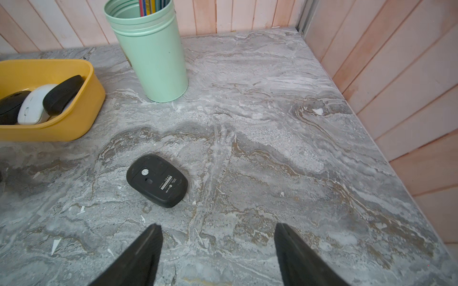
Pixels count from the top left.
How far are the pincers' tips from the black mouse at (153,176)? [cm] 19 cm
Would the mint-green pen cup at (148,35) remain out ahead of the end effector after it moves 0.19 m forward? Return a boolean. true
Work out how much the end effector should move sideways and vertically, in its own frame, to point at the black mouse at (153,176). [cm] 11 cm to the left / 7 cm down
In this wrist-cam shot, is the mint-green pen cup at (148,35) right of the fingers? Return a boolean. false
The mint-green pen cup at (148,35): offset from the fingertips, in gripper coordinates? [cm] 12 cm to the left / 12 cm up / 24 cm forward
